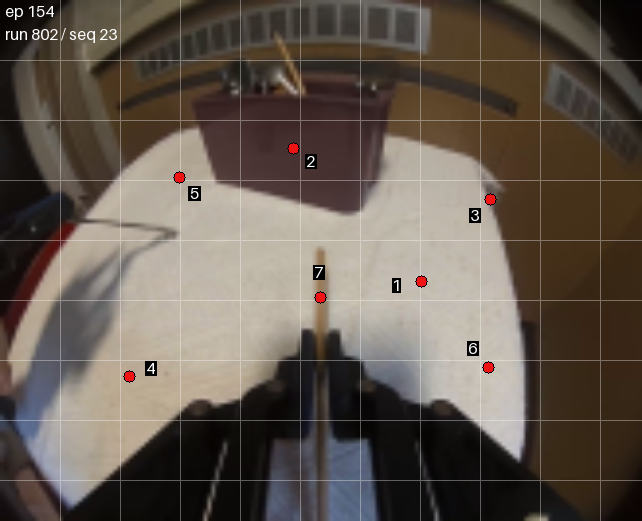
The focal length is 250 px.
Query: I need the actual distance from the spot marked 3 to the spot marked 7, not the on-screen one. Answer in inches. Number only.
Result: 15.1
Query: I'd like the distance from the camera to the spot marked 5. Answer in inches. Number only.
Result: 10.6
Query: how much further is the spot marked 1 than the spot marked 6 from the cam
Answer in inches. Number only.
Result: 1.7
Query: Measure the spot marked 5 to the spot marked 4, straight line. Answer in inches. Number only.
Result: 9.8
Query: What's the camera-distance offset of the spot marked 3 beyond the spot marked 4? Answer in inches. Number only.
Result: 8.8
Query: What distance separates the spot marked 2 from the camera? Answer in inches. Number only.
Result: 7.2
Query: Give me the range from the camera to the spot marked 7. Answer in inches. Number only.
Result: 6.3
